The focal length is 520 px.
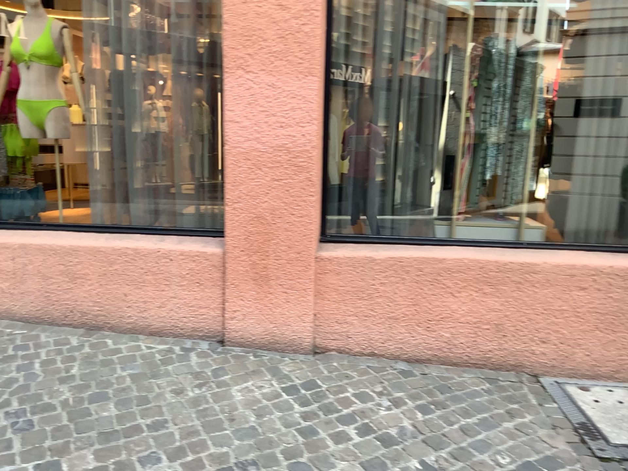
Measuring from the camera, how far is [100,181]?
335 centimetres

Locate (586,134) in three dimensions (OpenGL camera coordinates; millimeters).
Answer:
(1623, 590, -3045)

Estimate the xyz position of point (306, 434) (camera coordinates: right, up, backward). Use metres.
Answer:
(-0.01, -0.84, -2.20)

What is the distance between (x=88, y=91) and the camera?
328cm

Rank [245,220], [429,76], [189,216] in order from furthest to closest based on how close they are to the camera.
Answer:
[189,216] → [429,76] → [245,220]

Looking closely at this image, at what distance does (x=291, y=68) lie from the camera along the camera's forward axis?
2.64m

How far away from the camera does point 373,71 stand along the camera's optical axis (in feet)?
10.1

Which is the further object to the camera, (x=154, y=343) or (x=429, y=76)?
(x=429, y=76)

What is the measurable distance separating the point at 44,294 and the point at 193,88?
1.51 metres

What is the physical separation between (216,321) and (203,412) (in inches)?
29.2

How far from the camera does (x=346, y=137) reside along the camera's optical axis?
315 cm

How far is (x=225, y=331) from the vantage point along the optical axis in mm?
2967

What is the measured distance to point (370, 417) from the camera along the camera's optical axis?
2.34 meters

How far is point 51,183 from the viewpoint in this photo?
391 cm

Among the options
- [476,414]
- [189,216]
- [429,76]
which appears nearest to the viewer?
[476,414]

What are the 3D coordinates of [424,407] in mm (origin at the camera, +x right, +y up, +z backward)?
(542, -805, -2443)

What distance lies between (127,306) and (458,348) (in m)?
1.90

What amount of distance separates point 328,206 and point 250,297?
790mm

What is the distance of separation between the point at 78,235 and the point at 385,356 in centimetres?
190

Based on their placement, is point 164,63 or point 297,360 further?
point 164,63

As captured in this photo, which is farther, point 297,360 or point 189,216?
point 189,216

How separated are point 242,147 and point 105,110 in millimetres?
1123

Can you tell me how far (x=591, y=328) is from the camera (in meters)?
2.82
